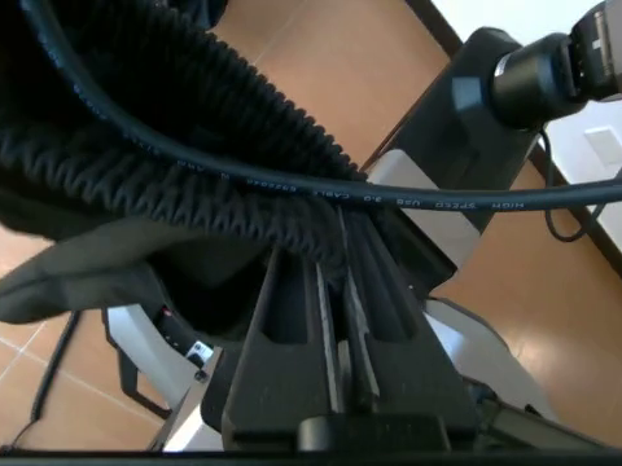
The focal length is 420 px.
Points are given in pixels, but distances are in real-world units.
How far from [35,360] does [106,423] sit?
0.262 m

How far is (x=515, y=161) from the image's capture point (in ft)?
1.671

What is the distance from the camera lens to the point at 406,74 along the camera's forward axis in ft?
5.291

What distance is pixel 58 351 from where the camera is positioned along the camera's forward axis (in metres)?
1.098

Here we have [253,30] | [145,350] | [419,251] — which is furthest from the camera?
[253,30]

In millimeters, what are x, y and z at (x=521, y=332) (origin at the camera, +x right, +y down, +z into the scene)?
(874, 413, 1793)

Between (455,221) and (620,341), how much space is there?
2160mm

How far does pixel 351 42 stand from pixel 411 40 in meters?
0.283

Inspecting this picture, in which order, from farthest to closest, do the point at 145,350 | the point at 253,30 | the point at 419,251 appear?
the point at 253,30, the point at 145,350, the point at 419,251

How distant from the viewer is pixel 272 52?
134.2 cm

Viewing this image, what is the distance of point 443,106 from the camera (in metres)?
0.477

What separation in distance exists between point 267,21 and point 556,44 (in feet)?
3.571

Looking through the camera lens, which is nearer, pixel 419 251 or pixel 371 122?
pixel 419 251

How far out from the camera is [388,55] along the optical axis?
1569mm

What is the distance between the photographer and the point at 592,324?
6.509ft

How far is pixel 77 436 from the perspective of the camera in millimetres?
1121

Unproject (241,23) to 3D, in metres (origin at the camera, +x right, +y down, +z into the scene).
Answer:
(-0.214, -0.643, 1.290)

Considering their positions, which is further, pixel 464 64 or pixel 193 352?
pixel 193 352

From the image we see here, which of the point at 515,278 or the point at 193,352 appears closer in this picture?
the point at 193,352

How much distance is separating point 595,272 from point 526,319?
0.459 m

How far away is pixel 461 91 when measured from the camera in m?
0.485

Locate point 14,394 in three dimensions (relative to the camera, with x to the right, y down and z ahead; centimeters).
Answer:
(-76.9, 42.0, 105.7)

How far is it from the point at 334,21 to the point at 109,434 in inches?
57.51
